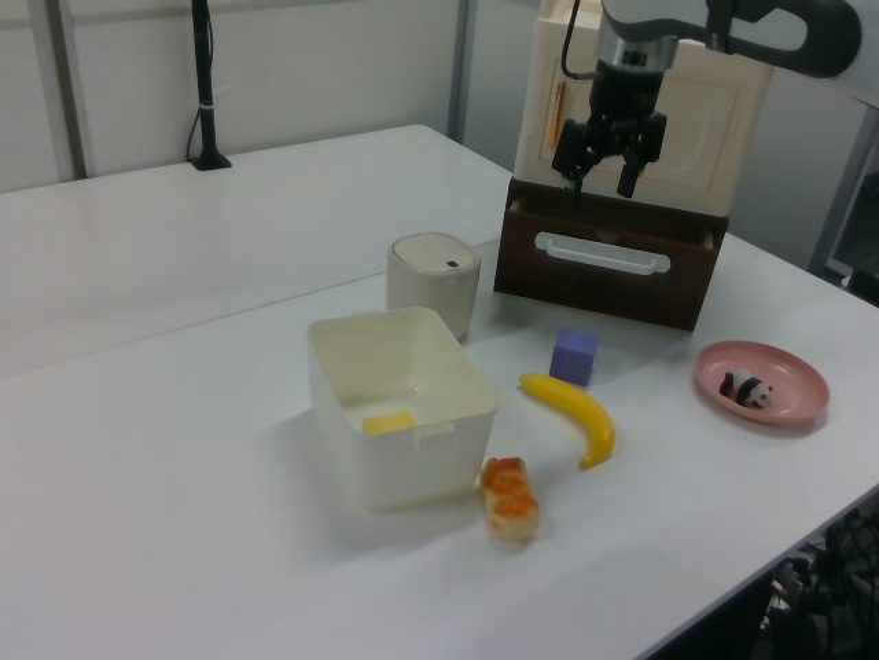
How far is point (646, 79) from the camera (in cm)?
92.1
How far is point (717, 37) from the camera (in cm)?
70.6
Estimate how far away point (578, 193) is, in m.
0.99
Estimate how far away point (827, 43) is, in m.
0.64
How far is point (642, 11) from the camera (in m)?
0.75
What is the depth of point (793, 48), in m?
0.66
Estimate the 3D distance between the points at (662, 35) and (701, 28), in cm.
4.5
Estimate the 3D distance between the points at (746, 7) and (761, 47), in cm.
3.4
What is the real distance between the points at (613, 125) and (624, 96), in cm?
4.4
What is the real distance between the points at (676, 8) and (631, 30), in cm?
5.5
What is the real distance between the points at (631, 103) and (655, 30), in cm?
17.2
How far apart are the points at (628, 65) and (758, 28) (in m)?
0.23
